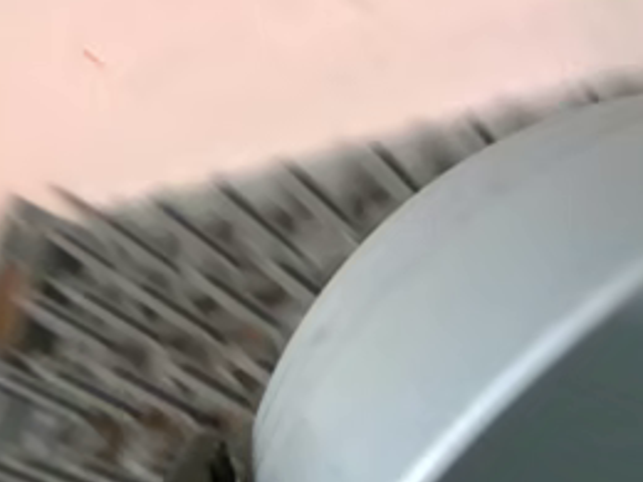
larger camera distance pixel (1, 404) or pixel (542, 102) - pixel (1, 404)
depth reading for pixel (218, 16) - 43.0 centimeters
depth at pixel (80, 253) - 61.7 centimeters
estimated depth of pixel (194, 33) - 44.5 centimeters
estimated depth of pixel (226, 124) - 51.3 centimeters
